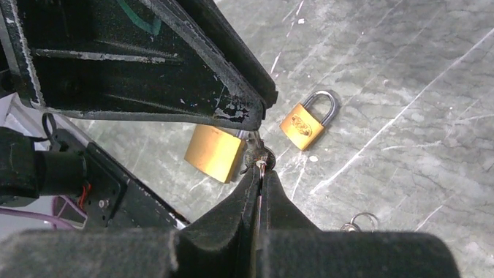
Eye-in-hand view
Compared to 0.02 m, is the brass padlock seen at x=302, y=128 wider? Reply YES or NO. YES
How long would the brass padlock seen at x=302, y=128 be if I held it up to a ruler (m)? 0.057
